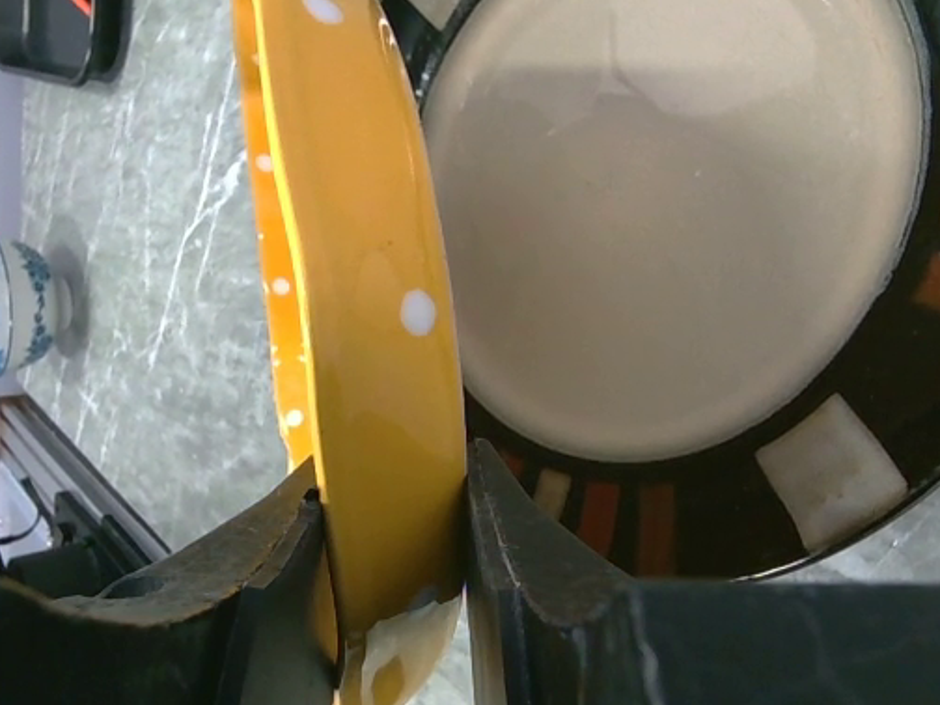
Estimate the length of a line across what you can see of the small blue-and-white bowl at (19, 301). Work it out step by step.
Physical size ≈ 9.8 cm
Edge pixels: (20, 243), (20, 366)
Apparent size = 366 - 243 = 123 px
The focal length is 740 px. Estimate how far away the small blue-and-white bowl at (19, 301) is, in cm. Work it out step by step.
Distance = focal length × physical size / apparent size = 740 × 9.8 / 123 = 59.0 cm
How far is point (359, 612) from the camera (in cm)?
10.9
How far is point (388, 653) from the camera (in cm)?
11.7
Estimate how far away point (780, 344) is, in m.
0.18
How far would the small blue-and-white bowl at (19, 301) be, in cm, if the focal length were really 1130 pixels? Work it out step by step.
Distance = focal length × physical size / apparent size = 1130 × 9.8 / 123 = 90.0 cm
